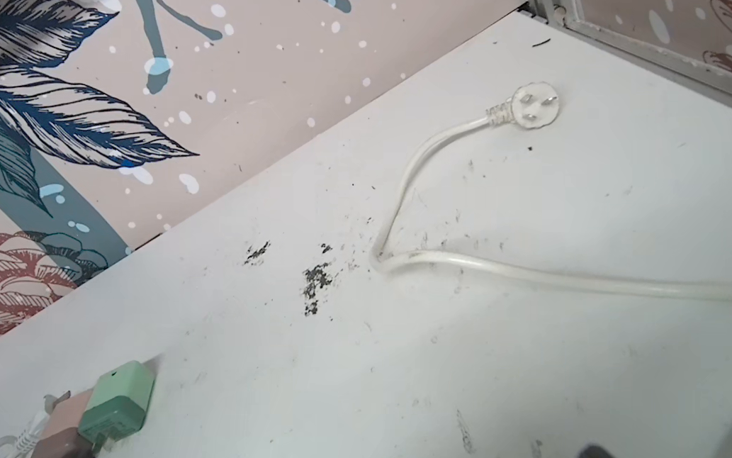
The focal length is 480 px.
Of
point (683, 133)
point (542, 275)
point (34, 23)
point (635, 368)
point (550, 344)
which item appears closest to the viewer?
point (635, 368)

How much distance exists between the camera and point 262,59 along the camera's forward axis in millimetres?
517

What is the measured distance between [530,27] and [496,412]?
0.365 metres

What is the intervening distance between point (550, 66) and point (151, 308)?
0.418 meters

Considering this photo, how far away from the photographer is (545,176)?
1.070ft

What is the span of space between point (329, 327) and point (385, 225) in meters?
0.086

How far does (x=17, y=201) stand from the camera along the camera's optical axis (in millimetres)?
537

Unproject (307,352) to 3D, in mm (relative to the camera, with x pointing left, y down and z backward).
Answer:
(40, 76, -323)

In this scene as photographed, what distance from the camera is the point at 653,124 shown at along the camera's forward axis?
1.029ft

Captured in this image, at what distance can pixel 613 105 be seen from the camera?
341 millimetres

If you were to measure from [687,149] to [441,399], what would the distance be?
7.76 inches

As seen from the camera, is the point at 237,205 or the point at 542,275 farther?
the point at 237,205

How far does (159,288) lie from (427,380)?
1.049 feet

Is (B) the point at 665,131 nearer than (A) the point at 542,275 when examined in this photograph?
No

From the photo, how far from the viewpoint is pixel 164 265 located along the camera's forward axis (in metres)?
0.504

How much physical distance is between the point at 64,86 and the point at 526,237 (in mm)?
487

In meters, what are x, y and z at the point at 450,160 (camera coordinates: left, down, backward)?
(-0.067, -0.053, -0.388)

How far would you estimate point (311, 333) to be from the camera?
333 millimetres

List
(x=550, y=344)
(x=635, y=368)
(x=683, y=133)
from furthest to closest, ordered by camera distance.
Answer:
(x=683, y=133)
(x=550, y=344)
(x=635, y=368)

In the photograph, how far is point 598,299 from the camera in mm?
254

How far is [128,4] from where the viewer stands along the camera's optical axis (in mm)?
462

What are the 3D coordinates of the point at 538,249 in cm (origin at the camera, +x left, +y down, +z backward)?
(-10.1, 1.1, -29.1)
